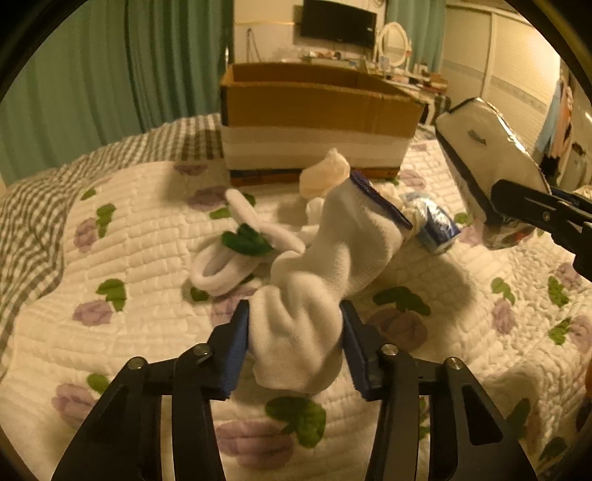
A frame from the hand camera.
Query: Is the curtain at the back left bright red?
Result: No, the curtain at the back left is green.
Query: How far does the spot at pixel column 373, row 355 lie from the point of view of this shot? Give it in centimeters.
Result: 7.4
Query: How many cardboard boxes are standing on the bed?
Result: One
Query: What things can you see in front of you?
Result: A white sock, a cardboard box, a blue and silver packet, a shiny white package, a floral quilt, curtains, a dark screen and a round mirror
